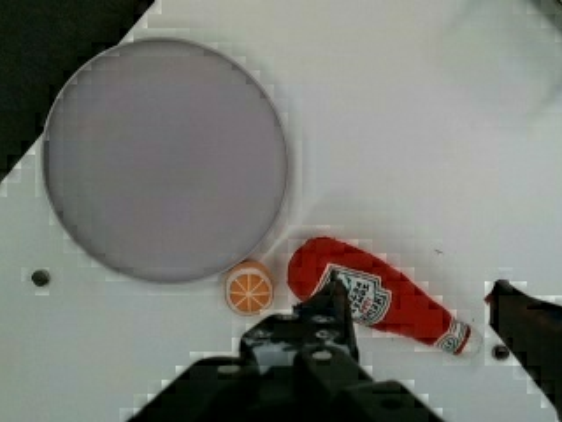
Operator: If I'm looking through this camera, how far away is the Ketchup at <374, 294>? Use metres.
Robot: 0.521
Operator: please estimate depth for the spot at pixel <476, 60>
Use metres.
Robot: 0.539
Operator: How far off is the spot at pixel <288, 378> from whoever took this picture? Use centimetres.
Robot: 11.0
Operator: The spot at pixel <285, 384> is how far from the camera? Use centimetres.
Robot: 10.8
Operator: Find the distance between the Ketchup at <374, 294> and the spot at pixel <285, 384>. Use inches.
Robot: 16.7
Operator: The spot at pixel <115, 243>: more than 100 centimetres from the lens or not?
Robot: No
